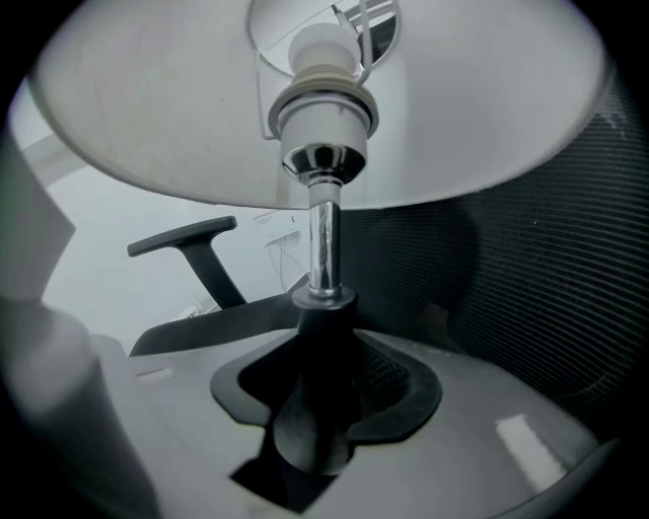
How much farther off is pixel x=190, y=268 than pixel x=340, y=304? Measure in centimeters.
The range offset of pixel x=190, y=268 beyond pixel x=340, y=304 is 59.1cm.
How far back from the lens is pixel x=229, y=250? Measure in centimeters.
In camera coordinates, pixel x=229, y=250 has a depth of 83.3cm.
Measure pixel x=204, y=303 to pixel x=288, y=221, straight line. Measure in centimeters.
Measured point to point, pixel x=204, y=303 and pixel x=288, y=221 are 75.0cm apart.
Pixel x=284, y=264 is further than pixel x=193, y=235 by how much? Measure in centimeters.
The depth of pixel x=284, y=264 minus the depth of pixel x=193, y=235 comes out to 87.4cm.
Guess how far pixel x=288, y=221 is from the lens. Measure in centimeters.
Pixel x=288, y=221 appears at a camera distance of 108.8cm.
Give the depth of pixel x=204, y=303 relative to the camera. Measure in centimeters.
Pixel x=204, y=303 has a depth from the camera of 59.8cm.
